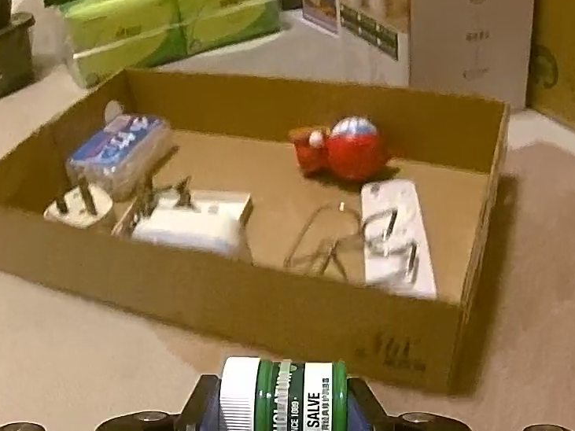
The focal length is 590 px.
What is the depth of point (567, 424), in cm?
26.3
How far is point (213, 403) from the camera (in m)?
0.122
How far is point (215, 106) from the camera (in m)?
0.493
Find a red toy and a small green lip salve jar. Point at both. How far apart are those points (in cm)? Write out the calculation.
Red toy: at (351, 148), depth: about 40.7 cm
Small green lip salve jar: at (281, 411), depth: about 12.8 cm
Offset in the image plane: about 11.9 cm
Depth offset = 40.7 - 12.8 = 27.9 cm
Straight-line distance = sqrt(offset in the image plane^2 + depth offset^2) = sqrt(11.9^2 + 27.9^2) = 30.3 cm
